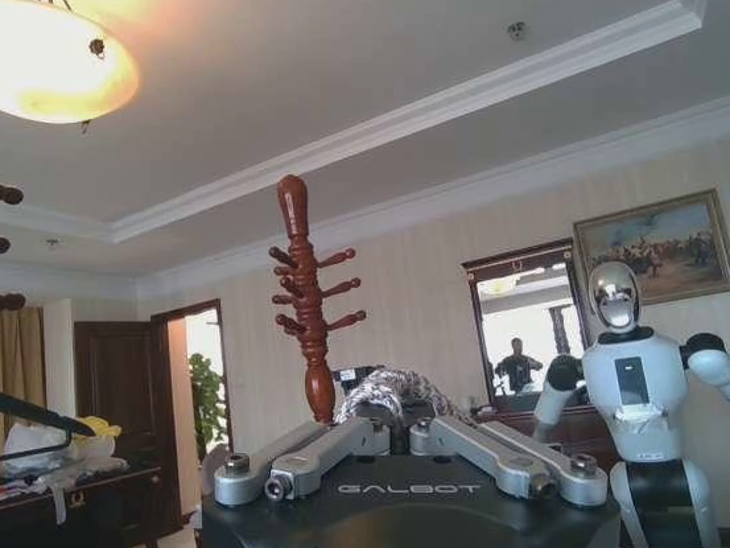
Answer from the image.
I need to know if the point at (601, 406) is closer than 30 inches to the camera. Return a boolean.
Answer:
false
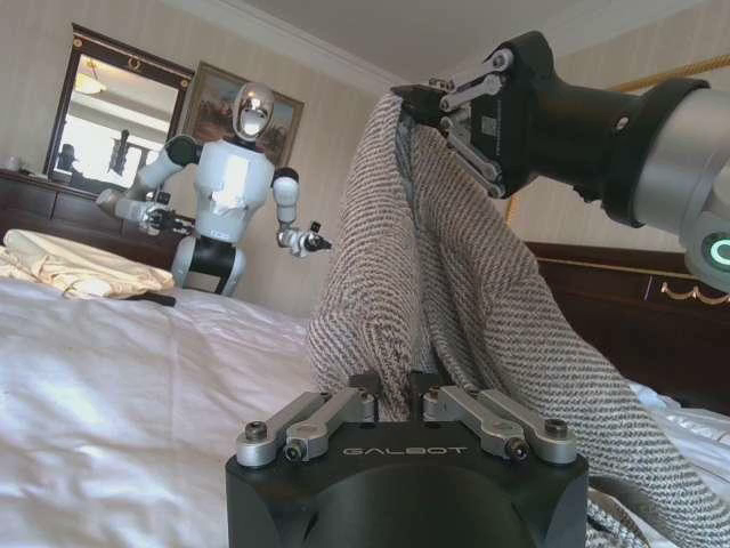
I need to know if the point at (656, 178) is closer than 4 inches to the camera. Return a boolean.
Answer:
false
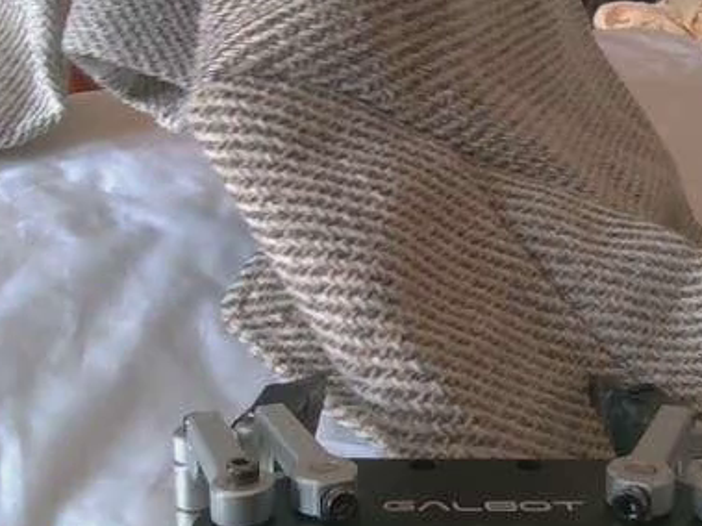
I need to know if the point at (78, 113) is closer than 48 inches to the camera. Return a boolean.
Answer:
true
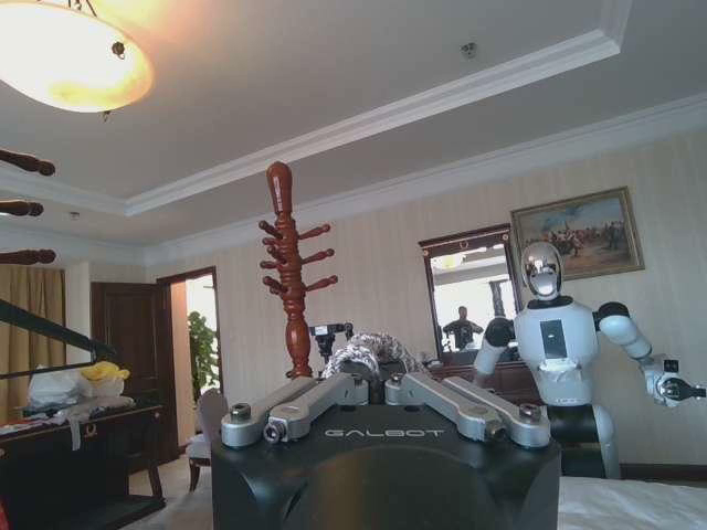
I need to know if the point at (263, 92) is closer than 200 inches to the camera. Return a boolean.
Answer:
true
